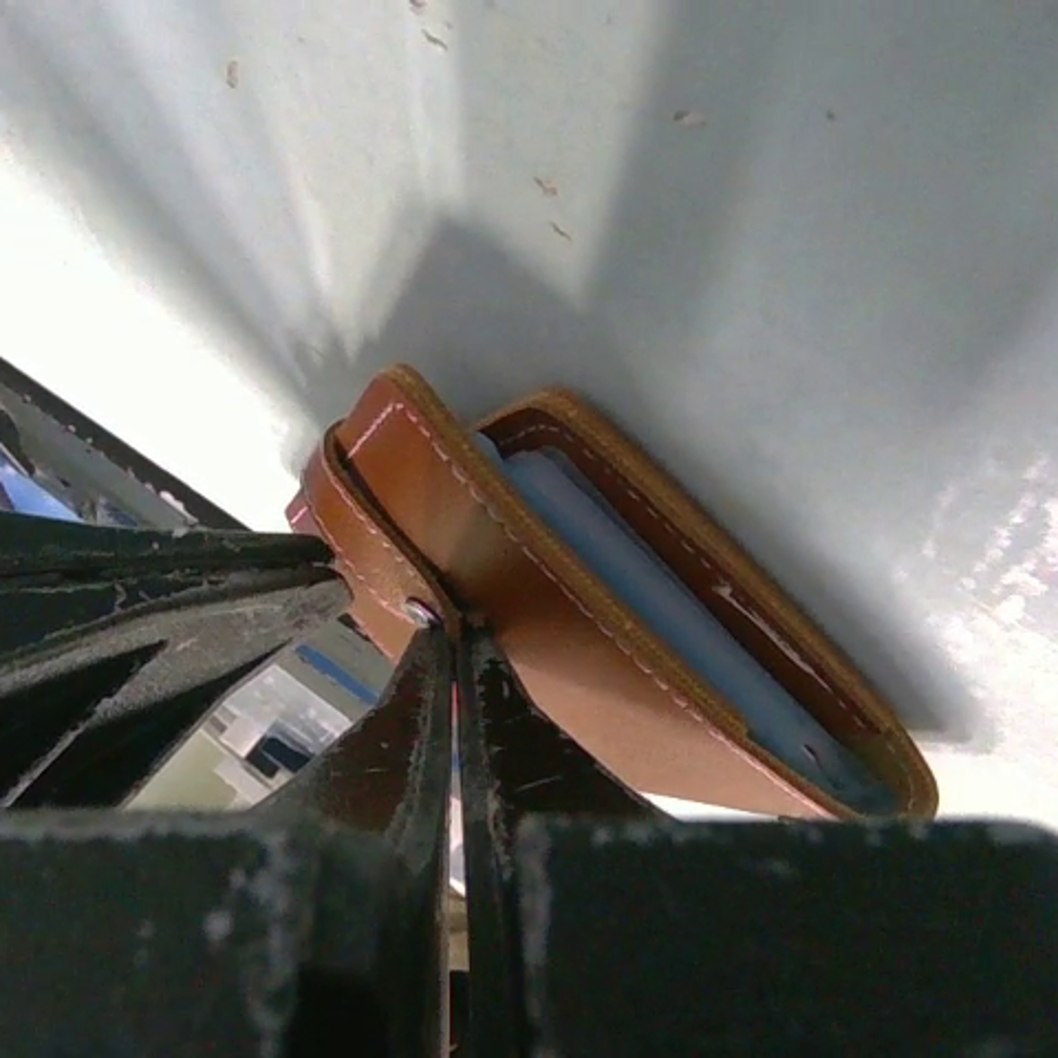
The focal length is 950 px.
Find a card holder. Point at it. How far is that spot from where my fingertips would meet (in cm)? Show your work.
Where the fingertips would meet: at (458, 642), depth ≈ 14.9 cm
Card holder: at (787, 748), depth ≈ 11.1 cm
Forward = object depth − fingertip depth = 11.1 − 14.9 = -3.8 cm
Right of the fingertips ≈ 3.9 cm
Down from the fingertips ≈ 0.8 cm
Straight-line distance = √(forward² + right² + down²) = √((-3.8)² + 3.9² + 0.8²) = 5.5 cm
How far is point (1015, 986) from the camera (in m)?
0.03
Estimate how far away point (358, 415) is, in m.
0.12
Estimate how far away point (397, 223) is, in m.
0.10
